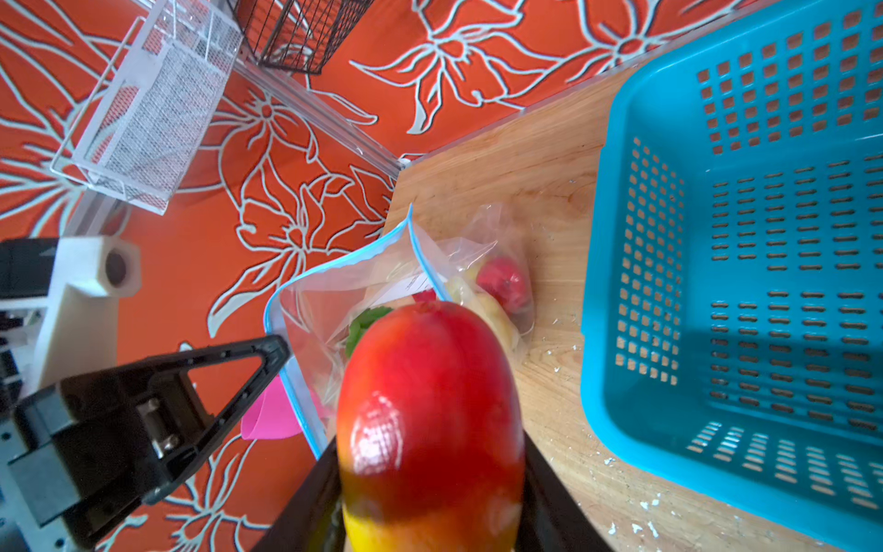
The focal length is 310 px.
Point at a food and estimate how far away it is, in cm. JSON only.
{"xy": [430, 434], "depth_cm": 6.1}
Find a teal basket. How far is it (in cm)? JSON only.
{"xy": [734, 315], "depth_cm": 23.1}
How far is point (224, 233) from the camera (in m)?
0.55
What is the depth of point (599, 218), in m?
0.23
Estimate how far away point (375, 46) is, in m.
0.48
